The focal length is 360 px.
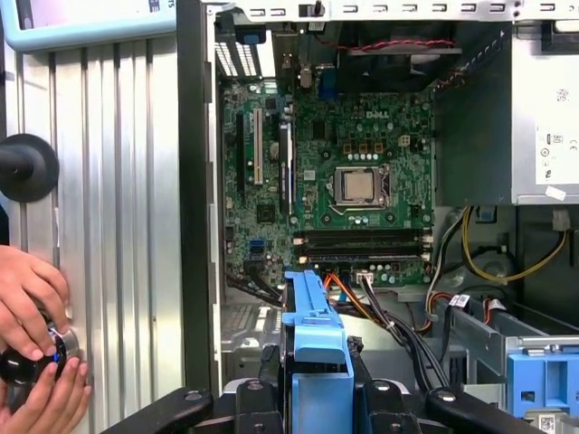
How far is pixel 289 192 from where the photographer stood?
0.351 m

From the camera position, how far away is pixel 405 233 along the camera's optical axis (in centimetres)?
41.6

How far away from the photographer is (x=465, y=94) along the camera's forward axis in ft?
1.160

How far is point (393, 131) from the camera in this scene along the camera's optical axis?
1.374 feet

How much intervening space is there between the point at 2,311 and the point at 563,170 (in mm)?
554

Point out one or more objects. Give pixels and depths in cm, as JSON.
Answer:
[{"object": "motherboard", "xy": [353, 181], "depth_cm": 41.5}]

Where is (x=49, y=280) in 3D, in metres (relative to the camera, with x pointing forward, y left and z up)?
(0.425, 0.288, -0.072)

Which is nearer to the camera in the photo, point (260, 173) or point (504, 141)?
point (504, 141)

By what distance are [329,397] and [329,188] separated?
316mm

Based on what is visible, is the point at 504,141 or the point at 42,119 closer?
the point at 504,141

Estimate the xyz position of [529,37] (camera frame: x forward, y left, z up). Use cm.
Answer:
(27.6, -18.7, 14.3)

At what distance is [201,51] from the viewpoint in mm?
263

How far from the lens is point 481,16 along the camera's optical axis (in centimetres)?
26.3

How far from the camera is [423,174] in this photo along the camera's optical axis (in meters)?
0.420

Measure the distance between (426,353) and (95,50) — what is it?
20.15 inches

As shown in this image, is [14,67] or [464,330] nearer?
[464,330]

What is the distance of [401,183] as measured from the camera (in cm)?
42.1

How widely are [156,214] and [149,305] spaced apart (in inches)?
4.46
